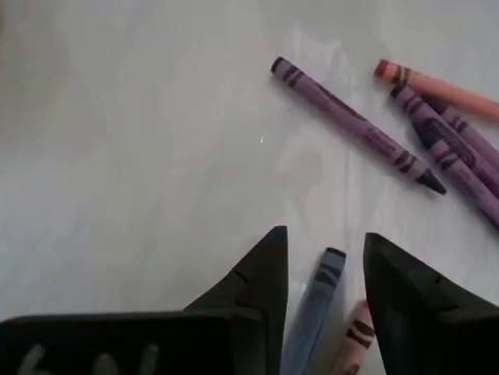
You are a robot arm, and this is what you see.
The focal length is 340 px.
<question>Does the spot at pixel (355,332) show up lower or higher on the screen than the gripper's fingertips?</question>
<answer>Lower.</answer>
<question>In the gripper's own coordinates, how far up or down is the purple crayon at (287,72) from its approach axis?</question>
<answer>Up by 5.2 cm.</answer>
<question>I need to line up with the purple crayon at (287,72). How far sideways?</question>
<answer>Left by 1.3 cm.</answer>
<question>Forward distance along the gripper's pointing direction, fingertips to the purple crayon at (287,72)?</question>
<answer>6.1 cm.</answer>
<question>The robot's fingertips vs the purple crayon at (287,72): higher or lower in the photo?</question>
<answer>Lower.</answer>
